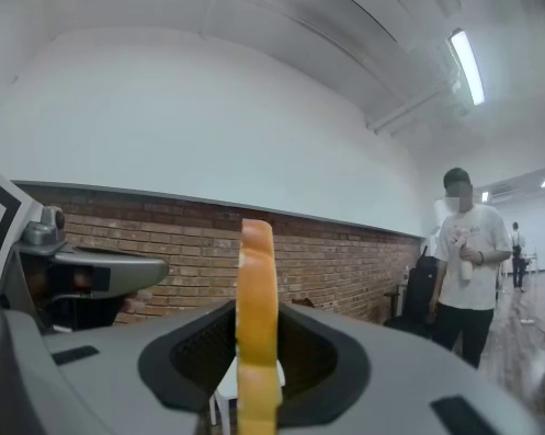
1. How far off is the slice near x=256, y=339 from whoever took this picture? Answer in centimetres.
~7.7 centimetres.
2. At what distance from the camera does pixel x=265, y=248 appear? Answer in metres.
~0.104 metres.
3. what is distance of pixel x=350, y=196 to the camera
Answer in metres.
~1.370 metres.
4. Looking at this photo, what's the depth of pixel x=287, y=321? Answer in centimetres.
~8.3 centimetres.
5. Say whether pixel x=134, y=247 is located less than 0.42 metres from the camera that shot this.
No.
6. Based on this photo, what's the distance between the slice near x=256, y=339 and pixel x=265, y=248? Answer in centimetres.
~5.4 centimetres.
